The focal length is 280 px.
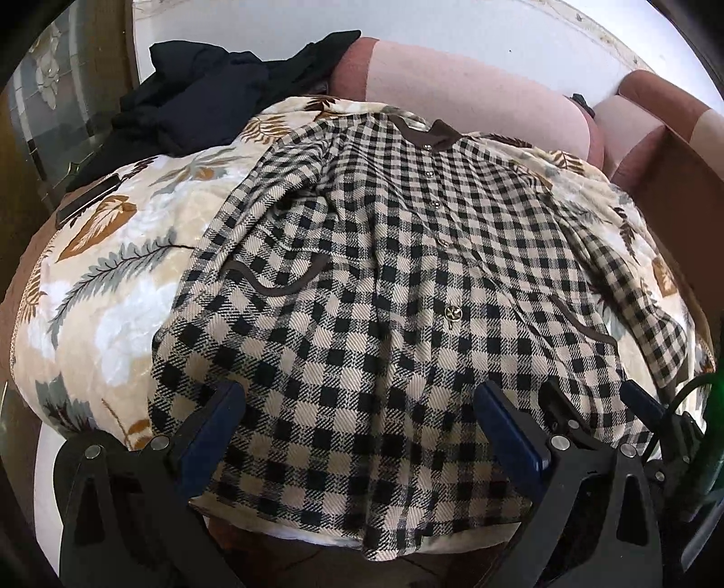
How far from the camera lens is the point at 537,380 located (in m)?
0.168

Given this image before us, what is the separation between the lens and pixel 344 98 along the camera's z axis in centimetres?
54.2

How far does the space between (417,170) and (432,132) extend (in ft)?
0.632

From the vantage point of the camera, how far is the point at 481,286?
0.706 feet

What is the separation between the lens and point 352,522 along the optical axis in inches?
5.22

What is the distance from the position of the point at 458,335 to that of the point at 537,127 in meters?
0.687

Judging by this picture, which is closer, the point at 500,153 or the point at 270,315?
the point at 270,315

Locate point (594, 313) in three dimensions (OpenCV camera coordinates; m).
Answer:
(0.260, 0.011, 0.229)

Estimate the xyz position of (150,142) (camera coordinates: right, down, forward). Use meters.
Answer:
(-0.428, -0.329, 0.376)

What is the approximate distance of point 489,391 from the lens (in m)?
0.101

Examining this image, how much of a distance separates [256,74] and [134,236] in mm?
417

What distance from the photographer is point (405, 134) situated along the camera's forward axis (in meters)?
0.440

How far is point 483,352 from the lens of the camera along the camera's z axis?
0.628 ft

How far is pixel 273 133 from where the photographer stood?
1.361 feet

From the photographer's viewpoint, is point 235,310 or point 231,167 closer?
point 235,310

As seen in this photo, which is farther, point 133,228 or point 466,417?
point 133,228

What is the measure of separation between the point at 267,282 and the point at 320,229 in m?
0.076

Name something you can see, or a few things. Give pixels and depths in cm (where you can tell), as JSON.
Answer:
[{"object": "large beige-and-black checked coat", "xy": [407, 281], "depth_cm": 22.3}, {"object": "leaf-patterned blanket", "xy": [113, 272]}]
